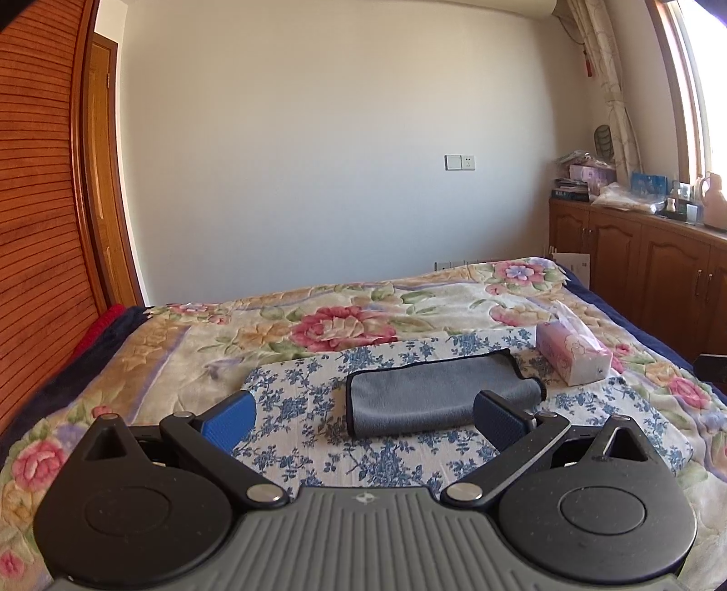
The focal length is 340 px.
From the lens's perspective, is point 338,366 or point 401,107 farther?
point 401,107

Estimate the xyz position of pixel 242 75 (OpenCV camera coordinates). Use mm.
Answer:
(-635, -1223, 1322)

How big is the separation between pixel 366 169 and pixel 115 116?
149.9 cm

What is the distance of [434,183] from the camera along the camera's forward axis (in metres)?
1.633

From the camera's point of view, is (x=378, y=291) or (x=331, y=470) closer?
(x=331, y=470)

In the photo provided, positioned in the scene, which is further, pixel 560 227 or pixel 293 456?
pixel 560 227

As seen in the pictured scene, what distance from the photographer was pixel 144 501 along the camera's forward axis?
49 millimetres

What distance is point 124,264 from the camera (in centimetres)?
149.0

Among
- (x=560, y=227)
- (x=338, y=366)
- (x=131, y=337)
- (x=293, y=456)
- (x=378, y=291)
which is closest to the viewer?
(x=293, y=456)

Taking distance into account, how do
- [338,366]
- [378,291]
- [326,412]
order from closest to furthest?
[326,412] → [338,366] → [378,291]

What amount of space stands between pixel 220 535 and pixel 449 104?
1878 mm

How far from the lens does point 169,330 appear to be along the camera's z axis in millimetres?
786

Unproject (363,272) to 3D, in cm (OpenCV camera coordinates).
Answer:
(-2.1, -22.6, 178.2)

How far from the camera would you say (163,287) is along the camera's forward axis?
67.15 inches

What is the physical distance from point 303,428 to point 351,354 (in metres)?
0.225

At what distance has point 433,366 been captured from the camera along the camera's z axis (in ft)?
1.871

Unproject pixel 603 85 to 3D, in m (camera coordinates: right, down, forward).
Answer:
(1.244, -1.208, 1.130)

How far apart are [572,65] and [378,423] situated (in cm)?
228.8

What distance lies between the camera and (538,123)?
1521 millimetres

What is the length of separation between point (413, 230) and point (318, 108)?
0.804 m

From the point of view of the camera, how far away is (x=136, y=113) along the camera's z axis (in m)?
1.301

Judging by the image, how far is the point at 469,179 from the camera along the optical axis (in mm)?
1635

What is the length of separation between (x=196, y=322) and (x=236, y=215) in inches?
36.58
